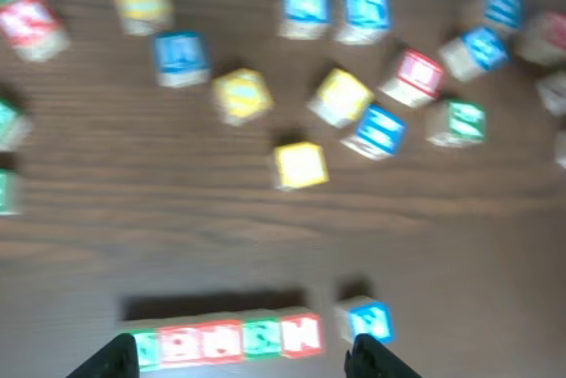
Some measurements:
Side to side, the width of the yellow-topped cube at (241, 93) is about 1.6 in.
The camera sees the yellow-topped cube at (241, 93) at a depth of 12.6 in.
